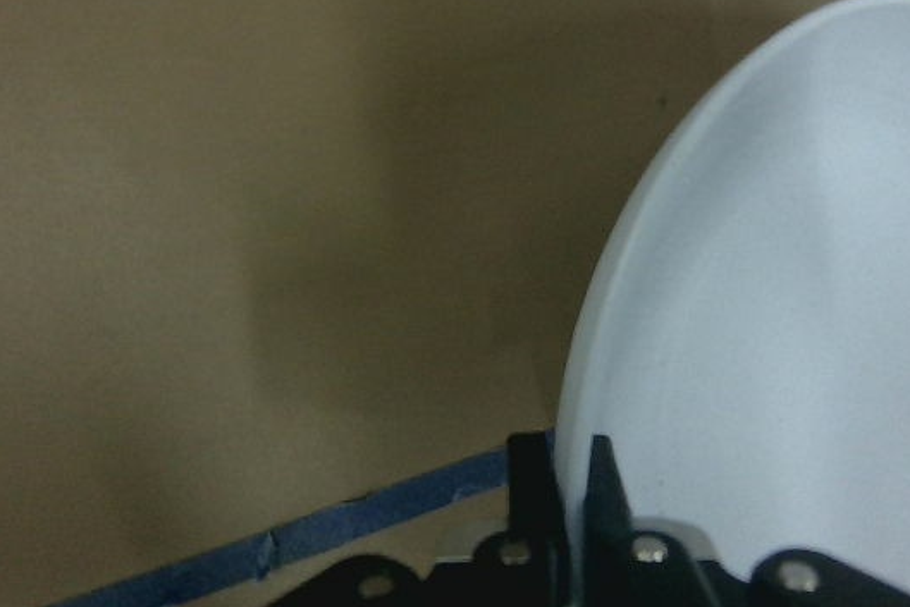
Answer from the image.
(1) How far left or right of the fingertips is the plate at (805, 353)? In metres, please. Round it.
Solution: right: 0.07 m
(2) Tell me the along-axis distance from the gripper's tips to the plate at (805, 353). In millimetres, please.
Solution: ~45 mm
